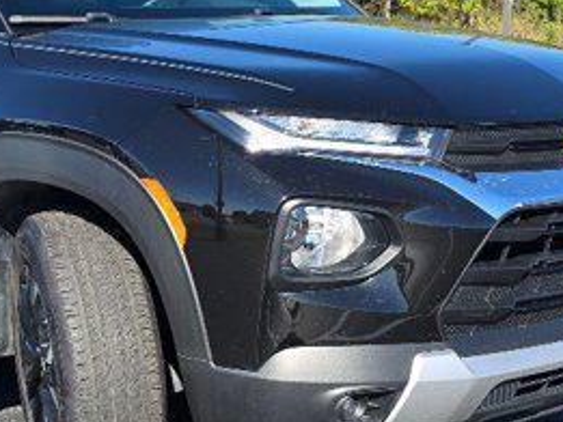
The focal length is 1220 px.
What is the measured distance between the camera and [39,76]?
3.02 m

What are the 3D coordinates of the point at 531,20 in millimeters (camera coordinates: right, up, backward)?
(6537, 5038, -32919)

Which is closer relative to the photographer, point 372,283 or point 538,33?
point 372,283

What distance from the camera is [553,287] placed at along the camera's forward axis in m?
2.85

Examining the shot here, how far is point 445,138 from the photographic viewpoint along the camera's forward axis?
2.68 m

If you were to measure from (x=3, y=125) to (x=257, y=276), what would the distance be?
869 millimetres

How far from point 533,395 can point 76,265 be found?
1.10 m

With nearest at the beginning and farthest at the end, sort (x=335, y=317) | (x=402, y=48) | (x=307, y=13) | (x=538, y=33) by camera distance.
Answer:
(x=335, y=317) < (x=402, y=48) < (x=307, y=13) < (x=538, y=33)

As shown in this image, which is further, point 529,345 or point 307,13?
point 307,13

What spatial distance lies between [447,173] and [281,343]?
1.66ft

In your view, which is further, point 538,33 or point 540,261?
point 538,33

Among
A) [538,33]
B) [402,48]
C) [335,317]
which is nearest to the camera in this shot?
[335,317]

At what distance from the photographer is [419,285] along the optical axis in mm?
2612

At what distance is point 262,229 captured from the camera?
257 cm

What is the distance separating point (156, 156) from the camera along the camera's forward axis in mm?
2714

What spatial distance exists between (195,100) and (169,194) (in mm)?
220

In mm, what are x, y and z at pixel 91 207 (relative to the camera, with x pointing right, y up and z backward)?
(-473, 8, -3018)

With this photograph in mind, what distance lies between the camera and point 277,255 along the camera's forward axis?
258cm

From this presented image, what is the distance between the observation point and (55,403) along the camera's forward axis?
3109 mm

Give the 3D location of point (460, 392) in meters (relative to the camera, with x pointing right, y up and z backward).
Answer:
(0.37, -0.38, -2.65)

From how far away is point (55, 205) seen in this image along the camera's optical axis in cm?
313

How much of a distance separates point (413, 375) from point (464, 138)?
20.6 inches

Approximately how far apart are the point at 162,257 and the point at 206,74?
16.8 inches
